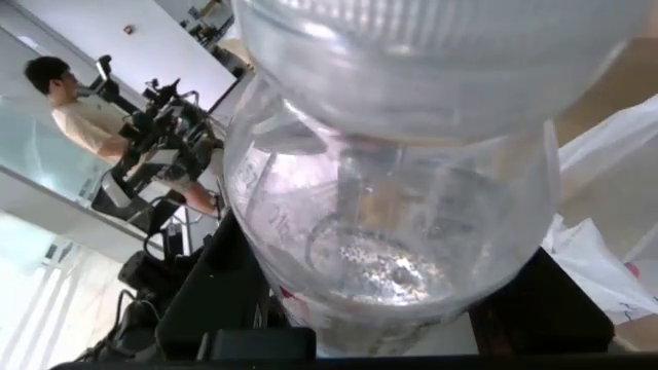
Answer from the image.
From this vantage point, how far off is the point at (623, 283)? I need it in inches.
14.3

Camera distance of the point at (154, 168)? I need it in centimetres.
143.0

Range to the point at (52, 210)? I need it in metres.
2.383

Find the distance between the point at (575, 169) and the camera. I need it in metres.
0.469

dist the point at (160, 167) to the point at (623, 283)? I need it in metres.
1.511

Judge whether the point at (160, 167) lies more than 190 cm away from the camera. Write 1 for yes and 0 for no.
0

